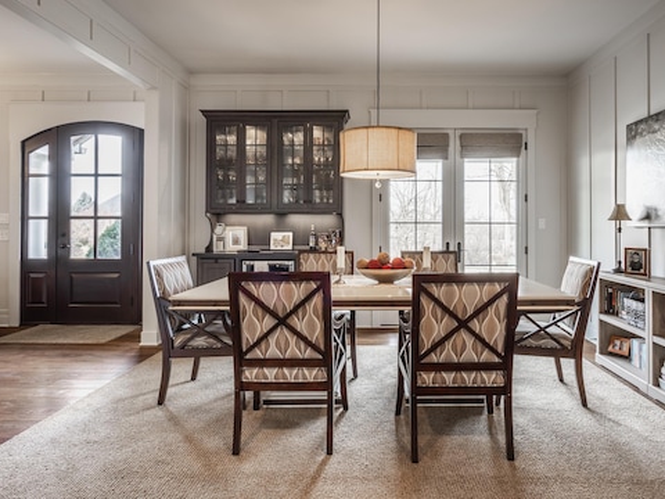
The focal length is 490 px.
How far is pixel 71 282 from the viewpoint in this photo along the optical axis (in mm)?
5851

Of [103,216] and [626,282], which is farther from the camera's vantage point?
[103,216]

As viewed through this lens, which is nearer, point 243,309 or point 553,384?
point 243,309

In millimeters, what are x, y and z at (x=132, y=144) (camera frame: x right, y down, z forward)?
(-2235, -1178, 5742)

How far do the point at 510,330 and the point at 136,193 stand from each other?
15.6 feet

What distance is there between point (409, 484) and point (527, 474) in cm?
53

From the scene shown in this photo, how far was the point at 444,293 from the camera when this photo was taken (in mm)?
2183

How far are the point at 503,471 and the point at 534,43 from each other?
3.78m

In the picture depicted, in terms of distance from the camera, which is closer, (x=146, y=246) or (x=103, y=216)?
(x=146, y=246)

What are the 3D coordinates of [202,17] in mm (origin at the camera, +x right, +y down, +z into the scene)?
(-1026, -1859, 4032)

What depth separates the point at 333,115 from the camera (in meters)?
5.05

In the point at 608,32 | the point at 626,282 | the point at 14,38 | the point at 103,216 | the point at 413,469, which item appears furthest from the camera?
the point at 103,216

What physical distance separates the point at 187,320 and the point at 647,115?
367 centimetres

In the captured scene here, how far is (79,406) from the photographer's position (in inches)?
122

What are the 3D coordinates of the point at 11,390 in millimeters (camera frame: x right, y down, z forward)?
(-2139, 945, 3499)

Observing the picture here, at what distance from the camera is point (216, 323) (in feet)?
11.0

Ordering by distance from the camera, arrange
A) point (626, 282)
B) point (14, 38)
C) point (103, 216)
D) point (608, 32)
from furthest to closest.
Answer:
point (103, 216) → point (14, 38) → point (608, 32) → point (626, 282)

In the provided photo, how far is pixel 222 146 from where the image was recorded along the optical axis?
206 inches

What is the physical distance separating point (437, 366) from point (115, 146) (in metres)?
4.92

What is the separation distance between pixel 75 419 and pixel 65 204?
3.64 m

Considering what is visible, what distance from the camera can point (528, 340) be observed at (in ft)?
9.33

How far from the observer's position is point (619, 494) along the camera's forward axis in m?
1.87

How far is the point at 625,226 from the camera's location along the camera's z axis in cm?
393
